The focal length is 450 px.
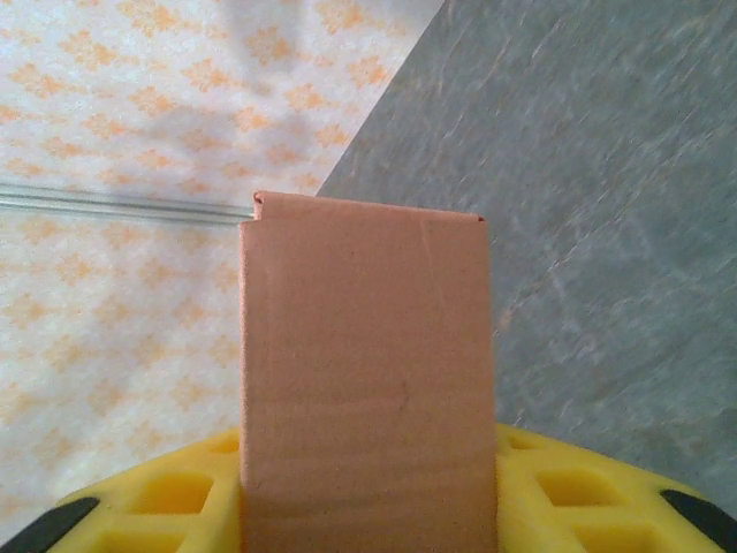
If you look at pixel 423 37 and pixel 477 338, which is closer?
pixel 477 338

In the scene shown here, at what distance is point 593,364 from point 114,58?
1.891 ft

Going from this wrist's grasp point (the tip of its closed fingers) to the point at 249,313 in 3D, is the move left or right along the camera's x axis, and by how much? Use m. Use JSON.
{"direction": "left", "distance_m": 0.019}

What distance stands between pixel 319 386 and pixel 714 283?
0.24 meters

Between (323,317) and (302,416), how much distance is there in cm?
1.5

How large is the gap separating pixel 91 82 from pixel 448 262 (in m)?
0.63

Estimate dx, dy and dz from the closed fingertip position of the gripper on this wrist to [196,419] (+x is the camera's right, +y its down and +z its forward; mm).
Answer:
(-302, 216, 671)

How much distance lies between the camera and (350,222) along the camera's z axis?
0.230 feet

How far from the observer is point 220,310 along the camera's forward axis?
0.84m

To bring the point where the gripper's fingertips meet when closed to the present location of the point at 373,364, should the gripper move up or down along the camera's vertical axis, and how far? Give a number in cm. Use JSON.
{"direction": "up", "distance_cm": 2.1}

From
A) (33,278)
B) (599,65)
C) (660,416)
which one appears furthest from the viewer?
(33,278)

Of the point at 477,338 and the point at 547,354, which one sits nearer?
the point at 477,338

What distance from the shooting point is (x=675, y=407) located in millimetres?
240

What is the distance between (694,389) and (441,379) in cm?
22.9

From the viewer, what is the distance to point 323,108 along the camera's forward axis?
0.62m

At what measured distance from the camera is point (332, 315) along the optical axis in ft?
0.23

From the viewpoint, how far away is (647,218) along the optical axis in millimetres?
260

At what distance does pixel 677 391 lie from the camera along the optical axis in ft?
0.79

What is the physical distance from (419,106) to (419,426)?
1.609 ft

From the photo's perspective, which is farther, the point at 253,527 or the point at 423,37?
the point at 423,37

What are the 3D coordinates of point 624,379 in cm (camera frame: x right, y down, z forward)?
(15.1, 6.4, 26.8)

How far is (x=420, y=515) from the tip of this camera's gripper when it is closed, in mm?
25

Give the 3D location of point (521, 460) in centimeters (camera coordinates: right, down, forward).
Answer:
(2.4, 3.0, 7.2)

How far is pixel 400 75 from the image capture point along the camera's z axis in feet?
1.82

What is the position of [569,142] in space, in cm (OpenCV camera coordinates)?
(13.8, -9.1, 31.4)

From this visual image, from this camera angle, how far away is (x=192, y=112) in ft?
2.00

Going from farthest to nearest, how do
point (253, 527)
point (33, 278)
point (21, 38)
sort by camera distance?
point (33, 278) → point (21, 38) → point (253, 527)
